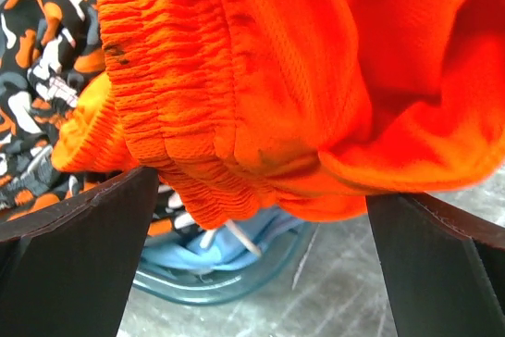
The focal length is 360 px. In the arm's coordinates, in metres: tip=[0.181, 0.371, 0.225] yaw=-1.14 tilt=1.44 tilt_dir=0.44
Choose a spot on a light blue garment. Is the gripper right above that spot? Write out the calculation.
Light blue garment: pixel (226, 254)
Spot straight below the gripper: (258, 174)
Error right in the image ≈ -0.050 m
Error up in the image ≈ 0.006 m (measured parallel to the ground, though from here the point appears below the landing spot)
Image right, in the arm's axes = (cos(yaw), sin(yaw)) = (cos(-1.14), sin(-1.14)) = (0.418, -0.909)
Image up, in the arm's axes = (-sin(yaw), cos(yaw)) = (0.909, 0.418)
Move = error right × image right + error up × image up = -0.050 × (0.418, -0.909) + 0.006 × (0.909, 0.418) = (-0.015, 0.048) m
New position = tip + move = (0.181, 0.371) + (-0.015, 0.048) = (0.166, 0.419) m
Length of the move = √((-0.015)² + 0.048²) = 0.050 m
Lined up (within 0.02 m)? 0.050 ≥ 0.02, so no
